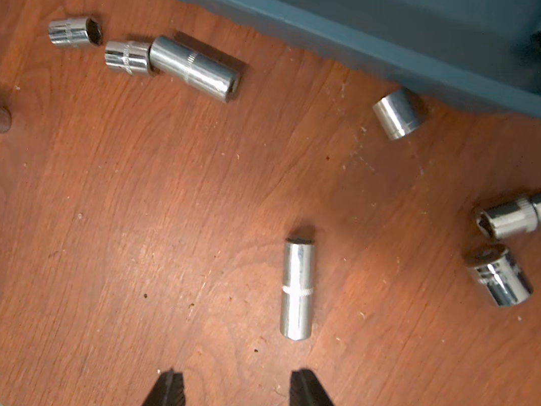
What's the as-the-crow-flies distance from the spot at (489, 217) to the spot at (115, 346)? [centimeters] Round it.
Approximately 22 cm.

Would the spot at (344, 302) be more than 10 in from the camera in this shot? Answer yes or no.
No.

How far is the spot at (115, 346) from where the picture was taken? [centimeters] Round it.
The depth is 21 cm.

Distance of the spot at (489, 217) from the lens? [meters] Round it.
I'd estimate 0.16 m.

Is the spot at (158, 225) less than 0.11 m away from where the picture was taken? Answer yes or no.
No.

